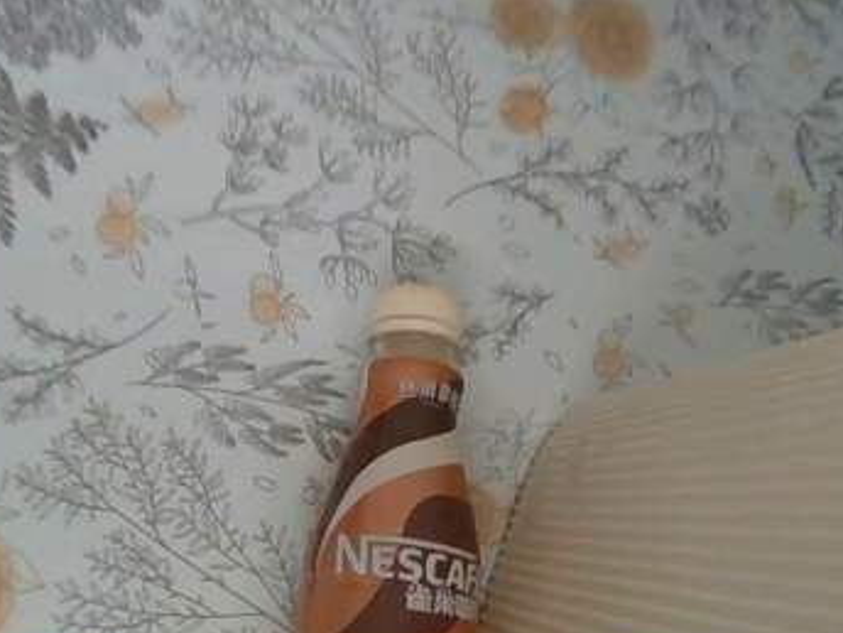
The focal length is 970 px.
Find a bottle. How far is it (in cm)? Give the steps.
Location: (393, 575)
Edges: (314, 534), (475, 549)
Size in pixels = sqrt((475 - 314)^2 + (549 - 534)^2) = 162 px
Real size: about 5.1 cm
Distance from the camera = focal length * real size / size in pixels = 970 * 5.1 / 162 = 30.5 cm
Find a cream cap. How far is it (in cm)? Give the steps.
Location: (410, 305)
Edges: (375, 307), (460, 316)
Size in pixels = sqrt((460 - 375)^2 + (316 - 307)^2) = 85 px
Real size: about 3.0 cm
Distance from the camera = focal length * real size / size in pixels = 970 * 3.0 / 85 = 34.2 cm
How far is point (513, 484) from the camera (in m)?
0.365
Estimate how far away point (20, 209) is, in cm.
32.3
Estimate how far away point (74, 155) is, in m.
0.331
